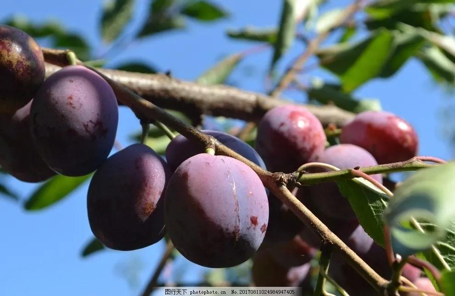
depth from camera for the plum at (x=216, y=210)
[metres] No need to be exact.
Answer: That's 0.26 metres.
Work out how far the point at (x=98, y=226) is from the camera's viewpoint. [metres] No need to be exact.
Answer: That's 0.29 metres.
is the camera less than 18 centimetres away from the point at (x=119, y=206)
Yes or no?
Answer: No.
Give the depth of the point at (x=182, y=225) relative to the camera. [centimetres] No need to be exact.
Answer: Approximately 26 centimetres.
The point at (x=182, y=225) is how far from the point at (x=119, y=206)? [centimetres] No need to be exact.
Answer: About 4 centimetres apart.
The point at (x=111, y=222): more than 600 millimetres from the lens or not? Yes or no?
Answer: No.
